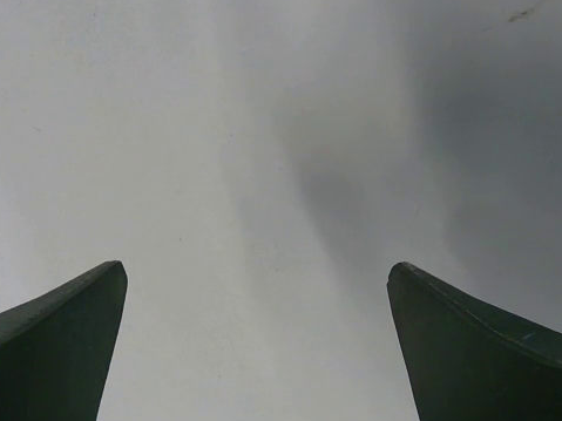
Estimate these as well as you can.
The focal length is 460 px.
Q1. Need depth of the spot at (455, 344) from the camera.
A1. 101 mm

Q2. What's the range from the camera to the spot at (97, 73)?
A2. 287 mm

Q3. Tell me which of the spot at (471, 177) and the spot at (90, 192) sits nearer to the lens.
A3. the spot at (471, 177)

